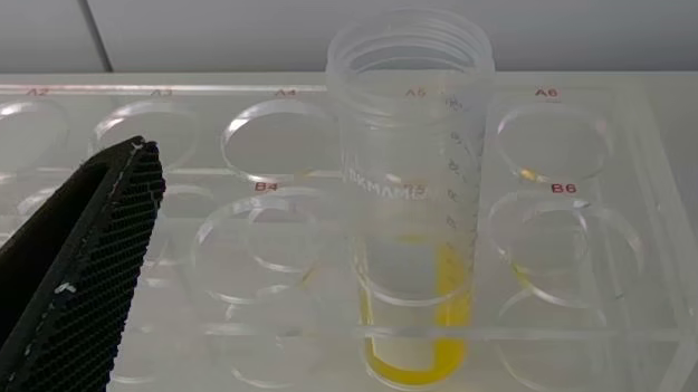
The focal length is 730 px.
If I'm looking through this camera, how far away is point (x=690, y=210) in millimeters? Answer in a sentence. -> The camera sees point (x=690, y=210) at a depth of 260 mm.
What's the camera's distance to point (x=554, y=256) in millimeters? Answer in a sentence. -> The camera sees point (x=554, y=256) at a depth of 221 mm.
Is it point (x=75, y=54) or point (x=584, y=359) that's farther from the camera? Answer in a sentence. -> Between point (x=75, y=54) and point (x=584, y=359), the more distant from the lens is point (x=75, y=54).
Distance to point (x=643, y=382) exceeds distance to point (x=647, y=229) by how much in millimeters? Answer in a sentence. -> From the camera, point (x=643, y=382) is more distant than point (x=647, y=229) by 30 mm.
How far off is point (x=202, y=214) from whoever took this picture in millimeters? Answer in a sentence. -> The camera depth at point (x=202, y=214) is 257 mm.
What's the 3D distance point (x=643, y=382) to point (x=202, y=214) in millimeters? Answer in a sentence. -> A straight line from point (x=643, y=382) to point (x=202, y=214) would be 152 mm long.
